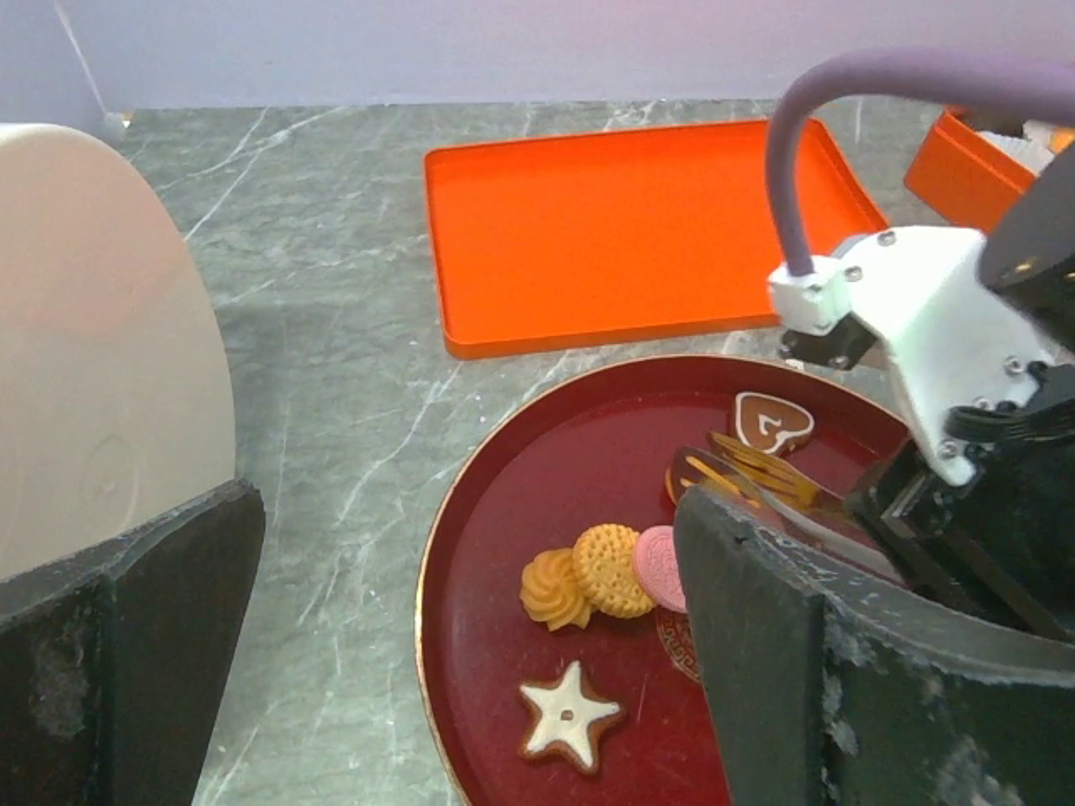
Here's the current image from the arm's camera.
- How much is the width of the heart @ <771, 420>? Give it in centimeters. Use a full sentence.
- Edge to edge, the heart @ <771, 420> spans 4.3 centimeters.
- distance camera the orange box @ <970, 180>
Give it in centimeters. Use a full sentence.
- The orange box @ <970, 180> sits 49.8 centimeters from the camera.
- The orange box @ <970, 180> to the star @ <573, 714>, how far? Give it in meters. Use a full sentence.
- The 3D distance between the orange box @ <970, 180> and the star @ <573, 714> comes to 0.452 meters.
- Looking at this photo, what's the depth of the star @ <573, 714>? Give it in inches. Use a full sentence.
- The estimated depth of the star @ <573, 714> from the camera is 12.7 inches.
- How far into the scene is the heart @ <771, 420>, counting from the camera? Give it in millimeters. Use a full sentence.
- The heart @ <771, 420> has a depth from the camera of 412 millimeters.
